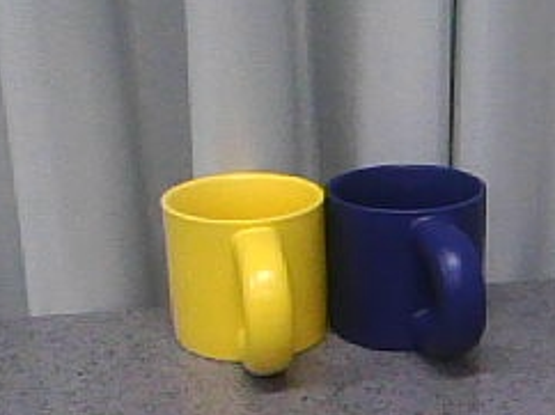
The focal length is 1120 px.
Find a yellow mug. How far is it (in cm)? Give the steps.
Pixel: (244, 232)
Endpoints: (169, 277), (325, 270)
Size in pixels = √((325 - 169)² + (277 - 270)²) = 156 px
Actual size ≈ 8.4 cm
Distance from the camera = focal length · actual size / size in pixels = 1120 · 8.4 / 156 = 60.3 cm
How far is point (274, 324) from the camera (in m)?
0.549
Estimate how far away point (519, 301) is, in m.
0.673
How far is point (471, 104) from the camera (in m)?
0.644
